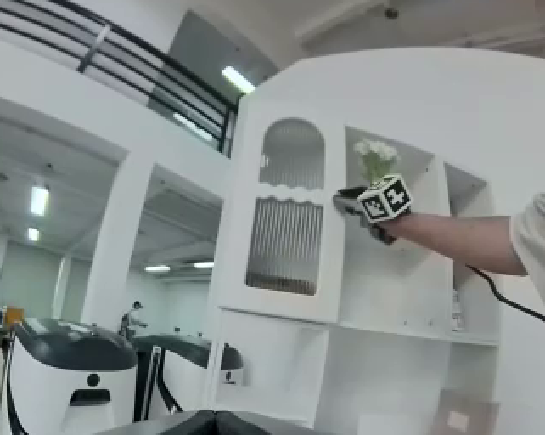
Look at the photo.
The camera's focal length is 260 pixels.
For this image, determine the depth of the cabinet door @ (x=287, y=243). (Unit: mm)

around 687 millimeters

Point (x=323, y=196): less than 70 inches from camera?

yes

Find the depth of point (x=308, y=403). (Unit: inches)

around 22.6 inches

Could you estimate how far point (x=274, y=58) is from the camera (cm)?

around 381.9 centimeters

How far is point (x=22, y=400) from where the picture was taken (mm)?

around 468 millimeters

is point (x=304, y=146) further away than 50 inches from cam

no

